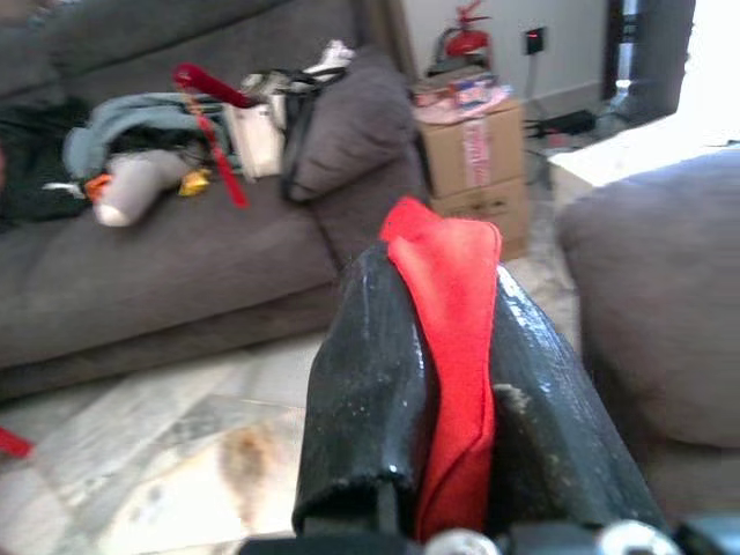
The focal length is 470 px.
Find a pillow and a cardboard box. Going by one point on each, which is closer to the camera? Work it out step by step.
Pillow: pixel (363, 126), depth ≈ 83.6 cm
Cardboard box: pixel (476, 153), depth ≈ 106.4 cm
Depths: 83.6 < 106.4
Closer to the camera: pillow
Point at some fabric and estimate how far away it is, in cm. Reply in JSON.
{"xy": [445, 259], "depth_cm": 6.8}
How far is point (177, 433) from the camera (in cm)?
108.7
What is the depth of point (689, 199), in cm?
41.7
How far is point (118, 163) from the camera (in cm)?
100.9
